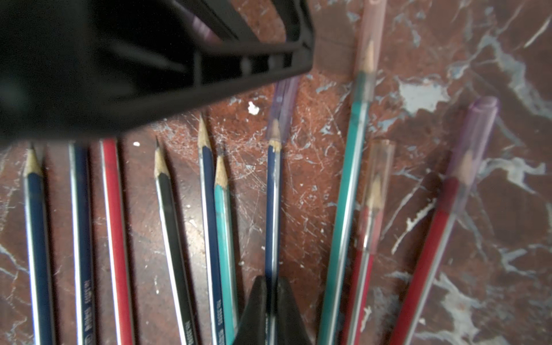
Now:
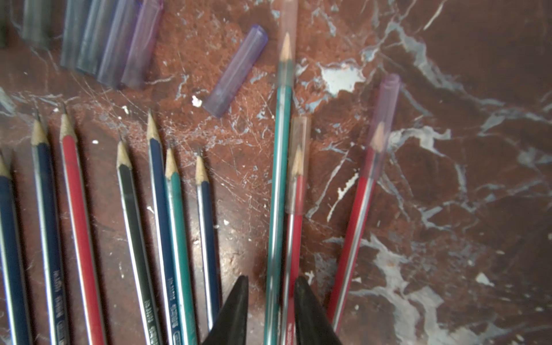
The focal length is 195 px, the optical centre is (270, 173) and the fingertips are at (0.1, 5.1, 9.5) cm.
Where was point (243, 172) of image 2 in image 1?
[301, 191]
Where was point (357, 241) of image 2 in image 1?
[430, 282]
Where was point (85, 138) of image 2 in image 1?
[125, 138]
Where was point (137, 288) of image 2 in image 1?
[176, 307]
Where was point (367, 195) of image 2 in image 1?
[448, 232]
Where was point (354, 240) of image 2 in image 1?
[426, 281]
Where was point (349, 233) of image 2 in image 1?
[420, 272]
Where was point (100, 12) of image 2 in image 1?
out of view
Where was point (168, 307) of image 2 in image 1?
[216, 332]
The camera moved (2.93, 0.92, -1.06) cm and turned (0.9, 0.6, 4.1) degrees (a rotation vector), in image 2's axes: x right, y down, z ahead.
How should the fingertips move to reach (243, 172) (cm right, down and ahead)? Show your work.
Same point in image 1: (301, 191)
Lens distortion: small
Without the rotation = (301, 191) rotated by (-0.9, -0.6, -4.1) degrees = (300, 192)
Parallax in x = 300 − 243 = 57 px
Pixels from centre = 300 − 270 = 30 px
Depth = (focal length × move right − pixels from centre × move ahead) ÷ parallax = (195 × 2.93 − 30 × (-1.06)) ÷ 57 = (571.35 − (-31.8)) ÷ 57 = 603.15 ÷ 57 = 10.6 cm
Right of the camera = (x − centre x) × depth ÷ focal length = (243 − 270) × 10.6 ÷ 195 = -1.5 cm
Down from the camera = (y − centre y) × depth ÷ focal length = (172 − 173) × 10.6 ÷ 195 = -0.1 cm
From the fingertips = (right, down, depth) − fingertips = (-1.5, -0.1, 10.6) − (0.1, 5.1, 9.5) = (-1.6, -5.2, 1.1) cm
If I closed now, would that point be between the fingertips? no
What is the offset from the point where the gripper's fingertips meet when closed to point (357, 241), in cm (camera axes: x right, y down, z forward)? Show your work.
Same point in image 1: (430, 282)
Lens distortion: small
Without the rotation = (430, 282) rotated by (-0.9, -0.6, -4.1) degrees = (435, 273)
Parallax in x = 435 − 357 = 78 px
Pixels from centre = 435 − 270 = 165 px
Depth = (focal length × move right − pixels from centre × move ahead) ÷ parallax = (195 × 2.93 − 165 × (-1.06)) ÷ 78 = (571.35 − (-174.9)) ÷ 78 = 746.25 ÷ 78 = 9.6 cm
Right of the camera ≈ 4.3 cm
Down from the camera ≈ 3.1 cm
From the fingertips = (right, down, depth) − fingertips = (4.3, 3.1, 9.6) − (0.1, 5.1, 9.5) = (4.2, -2.0, 0.1) cm
If I closed now, would that point be between the fingertips? maybe
